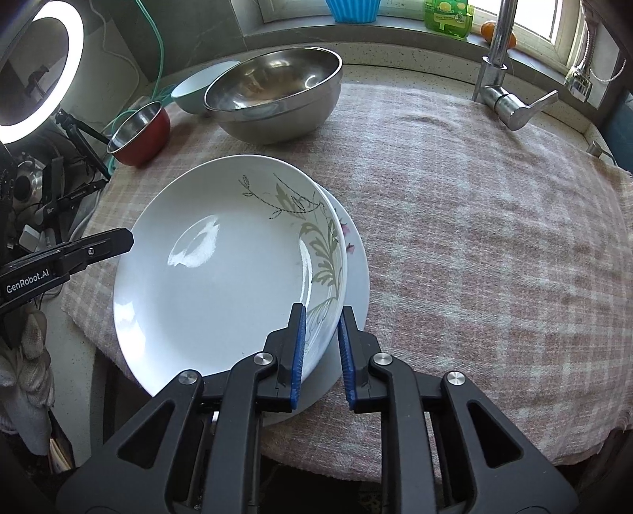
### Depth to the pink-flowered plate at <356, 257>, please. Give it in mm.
About 155 millimeters from the camera.

